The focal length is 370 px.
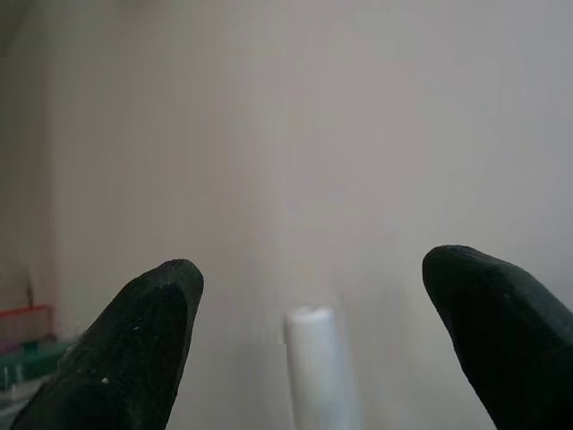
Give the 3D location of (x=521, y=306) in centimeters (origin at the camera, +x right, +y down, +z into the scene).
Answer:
(4.2, 1.7, 6.6)

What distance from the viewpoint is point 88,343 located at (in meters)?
0.062

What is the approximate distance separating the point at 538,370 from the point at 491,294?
16mm

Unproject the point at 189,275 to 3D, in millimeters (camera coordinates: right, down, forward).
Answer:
(-25, 15, 91)

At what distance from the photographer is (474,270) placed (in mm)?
79

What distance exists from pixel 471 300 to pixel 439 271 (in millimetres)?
14

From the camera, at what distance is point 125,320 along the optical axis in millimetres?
67

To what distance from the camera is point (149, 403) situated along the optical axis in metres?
0.064

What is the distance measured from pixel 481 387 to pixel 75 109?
0.989m

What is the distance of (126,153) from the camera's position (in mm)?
781

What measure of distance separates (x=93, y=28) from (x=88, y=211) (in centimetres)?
41.4

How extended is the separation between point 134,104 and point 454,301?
0.827m

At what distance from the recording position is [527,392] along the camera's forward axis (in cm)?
6.2

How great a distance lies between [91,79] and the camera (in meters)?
0.824

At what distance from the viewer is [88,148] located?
828 mm

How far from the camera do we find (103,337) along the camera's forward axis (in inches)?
2.47

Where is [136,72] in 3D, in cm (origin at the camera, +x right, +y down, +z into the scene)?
(-32.9, -30.5, 77.7)
